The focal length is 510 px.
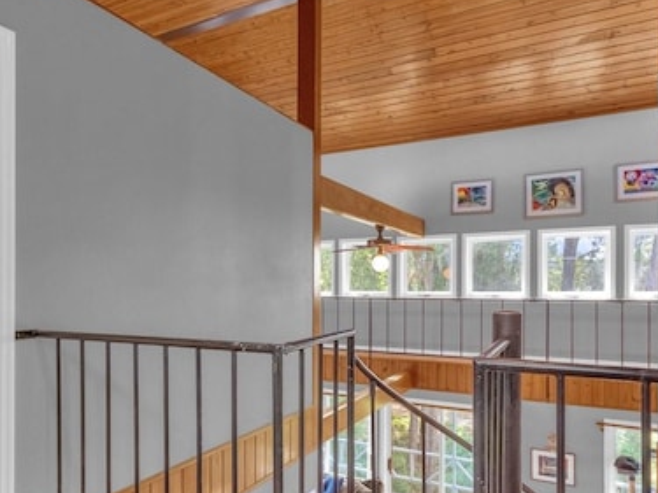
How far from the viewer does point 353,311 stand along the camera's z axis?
783 cm

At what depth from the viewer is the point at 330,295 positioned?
804cm

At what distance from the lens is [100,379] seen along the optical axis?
92.0 inches

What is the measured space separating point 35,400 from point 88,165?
109 cm

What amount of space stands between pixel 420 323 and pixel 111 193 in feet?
18.4

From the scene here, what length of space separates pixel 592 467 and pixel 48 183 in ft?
21.5

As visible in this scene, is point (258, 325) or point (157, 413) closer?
point (157, 413)

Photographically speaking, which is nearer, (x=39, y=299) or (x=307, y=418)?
(x=39, y=299)

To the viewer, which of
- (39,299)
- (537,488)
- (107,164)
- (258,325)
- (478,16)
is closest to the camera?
(39,299)

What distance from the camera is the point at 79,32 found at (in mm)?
2408

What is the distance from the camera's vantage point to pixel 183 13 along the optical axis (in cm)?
406

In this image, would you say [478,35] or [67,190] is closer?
[67,190]

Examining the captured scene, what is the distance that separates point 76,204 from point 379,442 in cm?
644

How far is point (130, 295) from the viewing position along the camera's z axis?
2.57m

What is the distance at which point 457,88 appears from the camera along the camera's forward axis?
5.74 meters

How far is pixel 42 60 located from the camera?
221cm

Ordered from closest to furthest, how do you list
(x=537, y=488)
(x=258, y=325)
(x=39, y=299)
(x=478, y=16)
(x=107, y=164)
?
1. (x=39, y=299)
2. (x=107, y=164)
3. (x=258, y=325)
4. (x=478, y=16)
5. (x=537, y=488)

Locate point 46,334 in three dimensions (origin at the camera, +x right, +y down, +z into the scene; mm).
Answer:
(-1178, 366, 2014)

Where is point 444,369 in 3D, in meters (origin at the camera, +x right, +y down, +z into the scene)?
(1.37, 1.50, 6.22)

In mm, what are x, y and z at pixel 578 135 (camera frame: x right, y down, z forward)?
(3013, -1312, 6785)

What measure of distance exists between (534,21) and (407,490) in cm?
633

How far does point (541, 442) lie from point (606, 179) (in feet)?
10.9

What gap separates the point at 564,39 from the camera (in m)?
4.70
